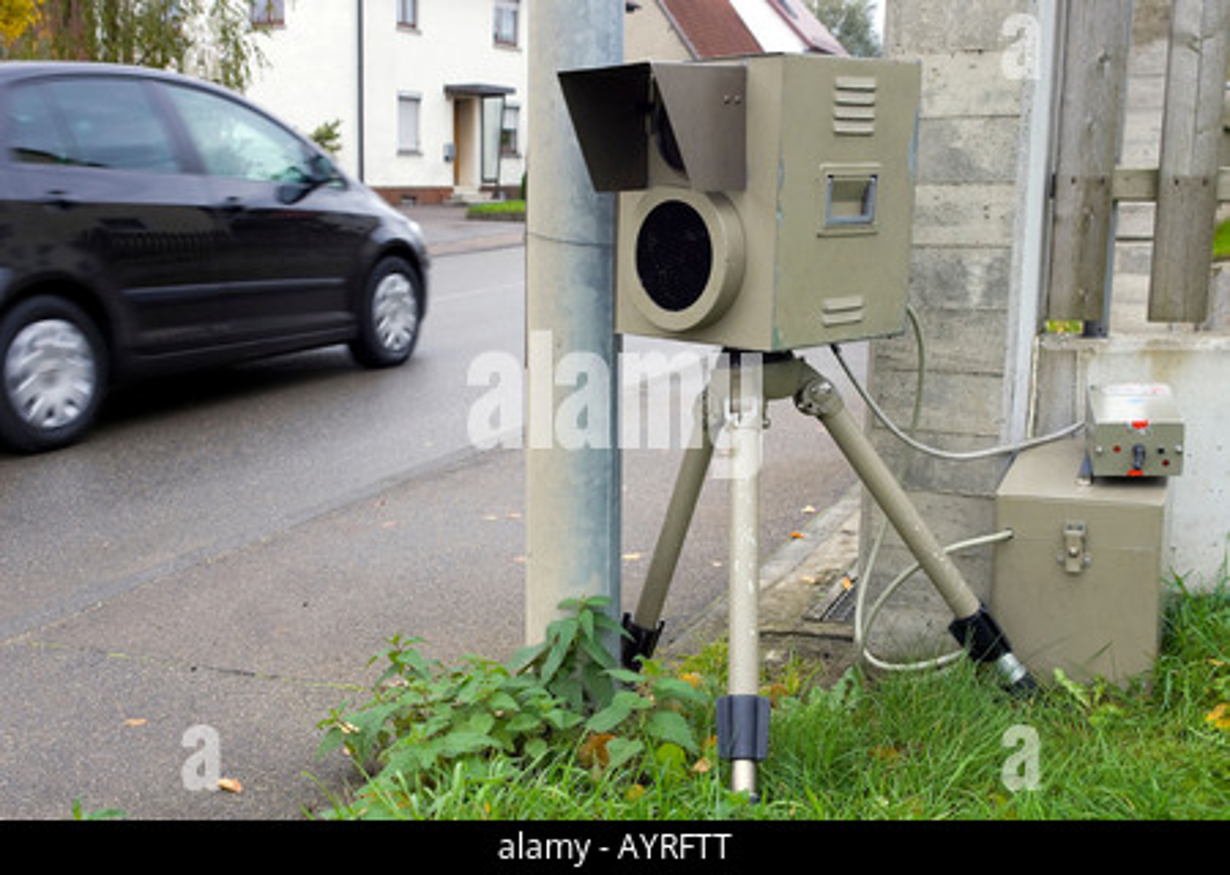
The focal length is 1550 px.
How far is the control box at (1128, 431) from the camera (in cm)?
402.3
